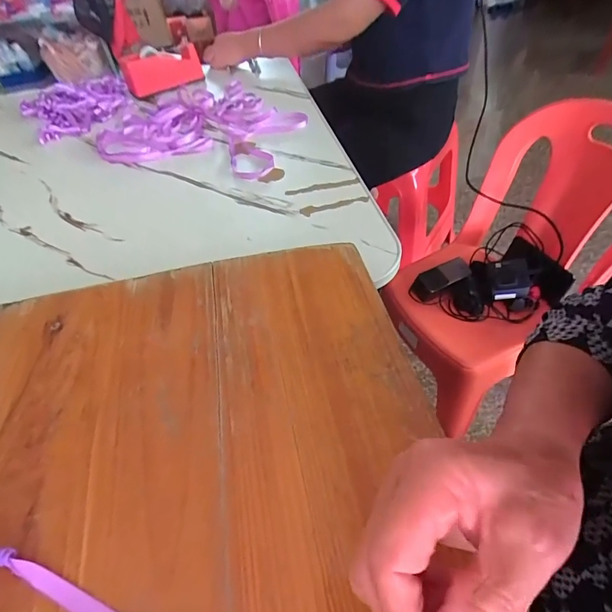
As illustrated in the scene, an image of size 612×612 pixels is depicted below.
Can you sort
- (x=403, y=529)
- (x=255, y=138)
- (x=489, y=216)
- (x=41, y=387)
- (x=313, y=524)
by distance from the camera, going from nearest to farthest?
(x=403, y=529) < (x=313, y=524) < (x=41, y=387) < (x=255, y=138) < (x=489, y=216)

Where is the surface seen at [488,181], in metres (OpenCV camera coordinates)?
(0.398, -0.273, 0.881)

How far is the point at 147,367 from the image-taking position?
12.30 inches

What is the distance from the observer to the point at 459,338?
2.866 feet

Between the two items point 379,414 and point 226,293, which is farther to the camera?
point 226,293

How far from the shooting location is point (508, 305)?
2.877ft

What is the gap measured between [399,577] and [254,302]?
239 mm

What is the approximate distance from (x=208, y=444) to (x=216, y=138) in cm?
56.1

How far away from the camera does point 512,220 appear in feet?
2.993

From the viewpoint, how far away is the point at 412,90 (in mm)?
924

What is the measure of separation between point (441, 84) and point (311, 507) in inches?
39.56

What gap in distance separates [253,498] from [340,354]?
119mm

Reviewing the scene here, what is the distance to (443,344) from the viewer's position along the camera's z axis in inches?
34.54

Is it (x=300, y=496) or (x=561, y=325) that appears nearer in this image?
(x=300, y=496)

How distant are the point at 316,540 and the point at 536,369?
0.603 ft

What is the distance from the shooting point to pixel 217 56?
0.976 meters

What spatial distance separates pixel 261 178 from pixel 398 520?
517 millimetres

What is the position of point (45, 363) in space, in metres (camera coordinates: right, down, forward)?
(-0.211, 0.046, 0.326)

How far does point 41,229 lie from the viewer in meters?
0.535

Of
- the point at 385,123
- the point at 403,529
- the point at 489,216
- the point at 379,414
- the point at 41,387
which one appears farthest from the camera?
the point at 385,123

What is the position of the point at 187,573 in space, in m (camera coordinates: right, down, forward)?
(-0.064, 0.145, 0.219)

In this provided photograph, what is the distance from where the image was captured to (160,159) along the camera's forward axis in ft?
2.082

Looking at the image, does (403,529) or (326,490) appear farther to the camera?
(326,490)
